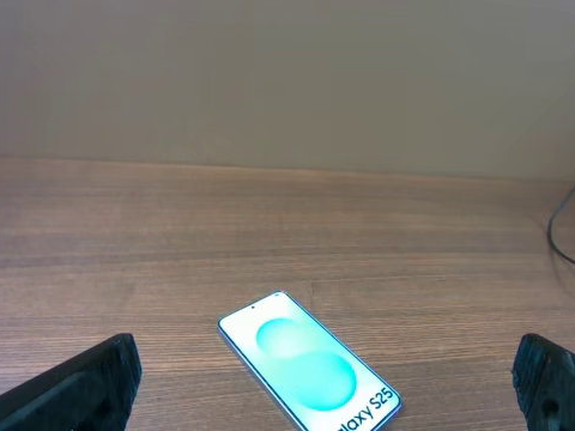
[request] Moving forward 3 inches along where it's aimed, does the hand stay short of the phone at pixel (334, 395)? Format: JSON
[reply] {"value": true}
